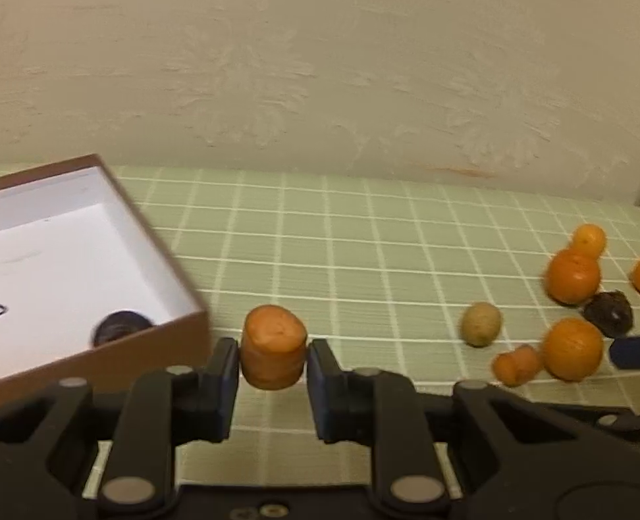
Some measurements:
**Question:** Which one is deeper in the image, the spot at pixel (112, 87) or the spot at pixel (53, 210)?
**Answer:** spot at pixel (112, 87)

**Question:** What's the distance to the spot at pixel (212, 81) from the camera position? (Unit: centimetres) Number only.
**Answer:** 42.1

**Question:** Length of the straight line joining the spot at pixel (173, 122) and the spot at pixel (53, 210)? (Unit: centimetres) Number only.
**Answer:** 15.0

